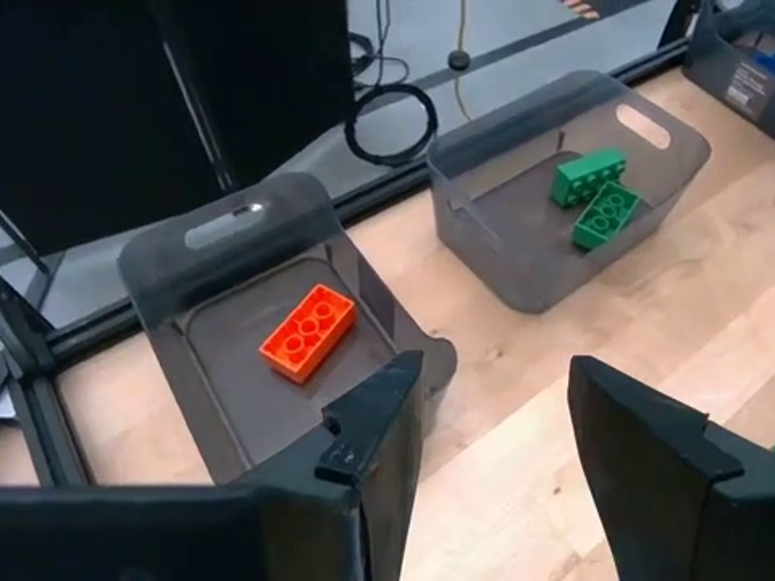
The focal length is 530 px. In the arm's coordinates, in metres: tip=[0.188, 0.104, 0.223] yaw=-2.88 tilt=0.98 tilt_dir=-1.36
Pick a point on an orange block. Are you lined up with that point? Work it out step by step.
Orange block: pixel (309, 330)
Where the gripper would land, going straight down: (435, 570)
Offset right in the image ≈ -0.091 m
Offset up in the image ≈ 0.146 m
Image right, in the arm's axes = (cos(yaw), sin(yaw)) = (cos(-2.88), sin(-2.88)) = (-0.966, -0.259)
Image up, in the arm's axes = (-sin(yaw), cos(yaw)) = (0.259, -0.966)
Move = offset right × image right + offset up × image up = -0.091 × (-0.966, -0.259) + 0.146 × (0.259, -0.966) = (0.126, -0.117) m
Target = tip + move = (0.188, 0.104) + (0.126, -0.117) = (0.314, -0.013) m
Distance to move = √(0.126² + (-0.117)²) = 0.172 m
Lined up (within 0.02 m)? 0.172 ≥ 0.02, so no
